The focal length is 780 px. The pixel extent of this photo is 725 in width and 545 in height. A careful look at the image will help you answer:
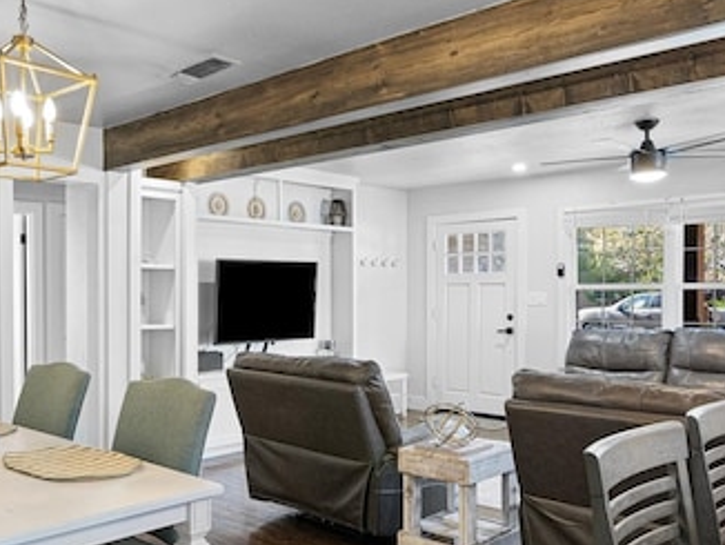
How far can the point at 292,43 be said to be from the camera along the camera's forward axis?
3.57 meters

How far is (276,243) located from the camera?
23.3ft

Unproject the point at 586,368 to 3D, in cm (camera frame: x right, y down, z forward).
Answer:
(180, 80, 683)

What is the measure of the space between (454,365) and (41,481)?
6.68 metres

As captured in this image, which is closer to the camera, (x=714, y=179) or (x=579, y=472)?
(x=579, y=472)

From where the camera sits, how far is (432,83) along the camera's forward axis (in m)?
3.40

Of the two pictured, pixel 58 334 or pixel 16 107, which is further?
pixel 58 334

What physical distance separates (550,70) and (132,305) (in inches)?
131

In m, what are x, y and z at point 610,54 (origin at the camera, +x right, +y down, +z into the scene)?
(0.84, -0.76, 2.95)

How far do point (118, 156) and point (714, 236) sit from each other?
506cm

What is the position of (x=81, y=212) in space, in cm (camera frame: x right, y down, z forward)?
(-200, -43, 530)

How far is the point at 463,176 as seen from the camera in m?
7.98

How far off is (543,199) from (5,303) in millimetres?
5305

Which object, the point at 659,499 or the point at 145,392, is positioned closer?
the point at 659,499

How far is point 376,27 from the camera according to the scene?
3.41 meters

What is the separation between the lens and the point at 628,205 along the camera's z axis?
750 centimetres

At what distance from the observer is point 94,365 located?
16.9ft

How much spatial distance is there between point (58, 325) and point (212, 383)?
139 cm

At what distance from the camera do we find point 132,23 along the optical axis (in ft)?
10.5

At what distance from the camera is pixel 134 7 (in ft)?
9.92

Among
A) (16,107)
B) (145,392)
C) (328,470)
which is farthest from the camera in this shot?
(328,470)

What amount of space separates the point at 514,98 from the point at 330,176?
142 inches

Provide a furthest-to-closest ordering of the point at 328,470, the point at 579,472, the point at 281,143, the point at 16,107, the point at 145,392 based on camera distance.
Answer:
the point at 281,143, the point at 328,470, the point at 579,472, the point at 145,392, the point at 16,107
